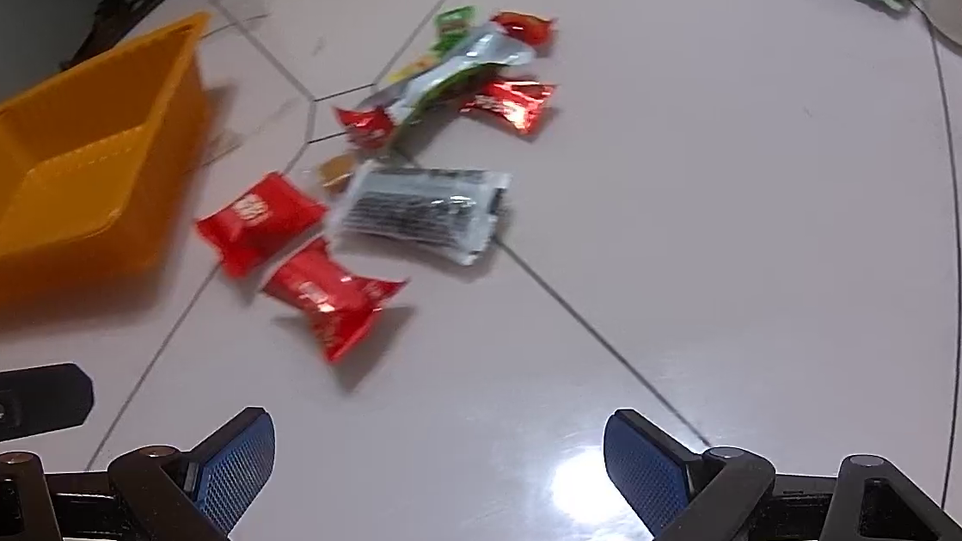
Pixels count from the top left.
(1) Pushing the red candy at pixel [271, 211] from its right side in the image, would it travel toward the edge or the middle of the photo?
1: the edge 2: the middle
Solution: 1
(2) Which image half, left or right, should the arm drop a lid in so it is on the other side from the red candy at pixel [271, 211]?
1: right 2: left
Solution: 1
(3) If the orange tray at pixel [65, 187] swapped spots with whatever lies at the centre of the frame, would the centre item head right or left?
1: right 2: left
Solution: 2
